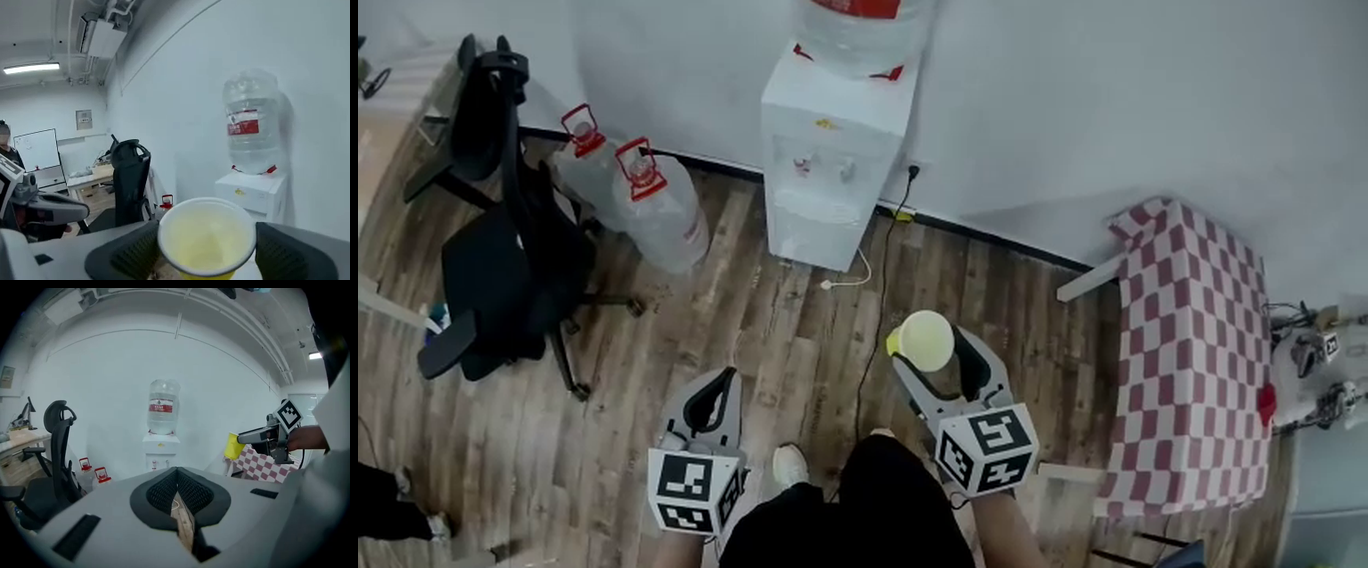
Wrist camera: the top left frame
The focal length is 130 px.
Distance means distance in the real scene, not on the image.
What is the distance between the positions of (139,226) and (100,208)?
2780 mm

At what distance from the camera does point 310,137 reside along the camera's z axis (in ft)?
1.40

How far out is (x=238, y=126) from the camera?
0.51 metres

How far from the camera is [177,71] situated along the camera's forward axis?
117.5 cm

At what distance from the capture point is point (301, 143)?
0.46 metres

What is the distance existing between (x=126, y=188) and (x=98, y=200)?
2439 mm

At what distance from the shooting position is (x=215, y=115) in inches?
35.03

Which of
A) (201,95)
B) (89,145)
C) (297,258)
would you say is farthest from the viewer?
(89,145)

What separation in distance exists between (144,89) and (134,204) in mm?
1365

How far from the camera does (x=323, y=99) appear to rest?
1.193ft

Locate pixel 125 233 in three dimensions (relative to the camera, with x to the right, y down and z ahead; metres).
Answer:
(-0.038, 0.063, 0.082)

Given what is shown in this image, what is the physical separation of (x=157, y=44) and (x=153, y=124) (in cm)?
93.4

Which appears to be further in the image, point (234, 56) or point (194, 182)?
point (194, 182)

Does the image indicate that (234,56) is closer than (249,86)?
No

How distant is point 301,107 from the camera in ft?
1.49

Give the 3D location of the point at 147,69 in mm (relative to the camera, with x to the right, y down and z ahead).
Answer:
(-370, -882, 1648)

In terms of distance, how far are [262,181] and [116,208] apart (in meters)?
0.79

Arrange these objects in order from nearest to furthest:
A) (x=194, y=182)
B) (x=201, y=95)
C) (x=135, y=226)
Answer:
(x=135, y=226), (x=201, y=95), (x=194, y=182)

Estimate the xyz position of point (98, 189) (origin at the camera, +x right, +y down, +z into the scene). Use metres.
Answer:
(-1.981, 1.186, 3.213)

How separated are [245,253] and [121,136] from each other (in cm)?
288.1

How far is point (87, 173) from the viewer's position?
1618mm

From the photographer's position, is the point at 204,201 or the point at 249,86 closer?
the point at 204,201

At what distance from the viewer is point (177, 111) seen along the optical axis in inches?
47.86
